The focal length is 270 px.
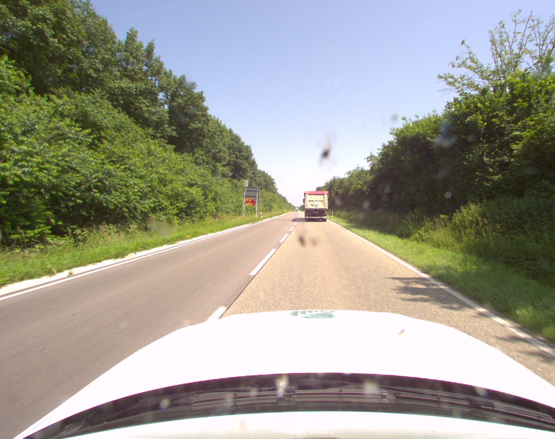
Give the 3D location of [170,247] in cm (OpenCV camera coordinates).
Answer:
(-416, 105, 1150)

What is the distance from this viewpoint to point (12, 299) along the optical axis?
5.19 meters

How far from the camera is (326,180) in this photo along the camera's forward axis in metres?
74.4

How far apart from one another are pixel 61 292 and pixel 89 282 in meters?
0.62

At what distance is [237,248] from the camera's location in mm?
10812

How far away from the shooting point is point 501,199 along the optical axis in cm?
904

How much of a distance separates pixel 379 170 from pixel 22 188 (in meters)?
23.1

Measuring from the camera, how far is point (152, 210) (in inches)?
768

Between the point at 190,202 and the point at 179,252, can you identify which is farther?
the point at 190,202

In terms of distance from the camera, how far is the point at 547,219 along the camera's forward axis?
613 centimetres

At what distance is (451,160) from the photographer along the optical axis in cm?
1355

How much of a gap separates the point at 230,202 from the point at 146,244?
26836 mm

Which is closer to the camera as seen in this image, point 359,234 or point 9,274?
point 9,274

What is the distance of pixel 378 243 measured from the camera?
11.0m

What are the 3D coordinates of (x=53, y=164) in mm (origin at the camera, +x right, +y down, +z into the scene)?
(-9219, -2298, 12535)

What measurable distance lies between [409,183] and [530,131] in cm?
779

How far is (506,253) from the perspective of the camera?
20.7 ft

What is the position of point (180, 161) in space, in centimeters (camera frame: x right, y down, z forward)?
(-743, -453, 2237)

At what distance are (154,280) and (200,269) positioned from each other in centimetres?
119

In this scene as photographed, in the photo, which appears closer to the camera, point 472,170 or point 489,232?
point 489,232

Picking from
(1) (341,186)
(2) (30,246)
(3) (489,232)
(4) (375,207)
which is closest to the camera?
(3) (489,232)

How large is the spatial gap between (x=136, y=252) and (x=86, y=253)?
1.92m

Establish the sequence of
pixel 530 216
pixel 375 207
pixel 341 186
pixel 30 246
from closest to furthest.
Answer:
pixel 530 216, pixel 30 246, pixel 375 207, pixel 341 186
